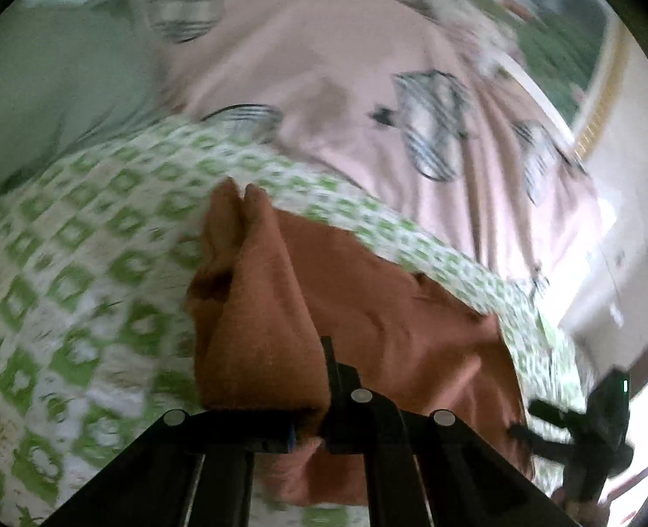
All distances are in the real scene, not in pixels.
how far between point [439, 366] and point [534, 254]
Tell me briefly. Between point [439, 366] and point [534, 254], the distance is 50.1 cm.
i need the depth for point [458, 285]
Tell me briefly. Judging by eye, point [458, 285] is 45.7 cm from the camera.
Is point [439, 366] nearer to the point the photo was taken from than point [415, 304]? yep
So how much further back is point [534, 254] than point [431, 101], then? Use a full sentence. With point [431, 101] set to zero depth, point [534, 254] sits at 18.5 cm.
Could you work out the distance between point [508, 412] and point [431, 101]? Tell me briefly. The straight-line distance between point [508, 412] and point [431, 101] is 48.4 cm.
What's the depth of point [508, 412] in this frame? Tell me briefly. The image puts point [508, 412] at a depth of 27.1 cm.
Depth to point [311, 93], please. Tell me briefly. In camera coordinates, point [311, 93] has a depth of 35.3 cm.
